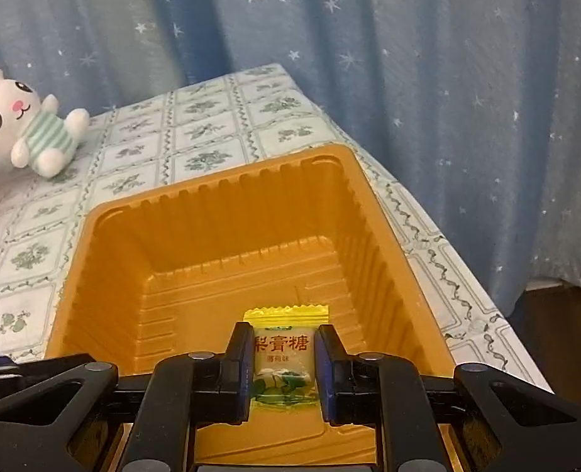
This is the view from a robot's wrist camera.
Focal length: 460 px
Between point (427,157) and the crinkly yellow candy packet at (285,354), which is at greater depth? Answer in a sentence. That's point (427,157).
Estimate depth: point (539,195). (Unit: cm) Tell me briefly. Roughly 97.6 cm.
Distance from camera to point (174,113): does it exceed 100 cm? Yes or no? No.
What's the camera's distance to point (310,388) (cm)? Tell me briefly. Depth: 12.5 cm.
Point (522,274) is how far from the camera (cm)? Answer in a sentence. That's 111.0 cm.
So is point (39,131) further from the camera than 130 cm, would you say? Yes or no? No.
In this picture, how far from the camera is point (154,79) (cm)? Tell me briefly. Roughly 72.3 cm from the viewpoint.
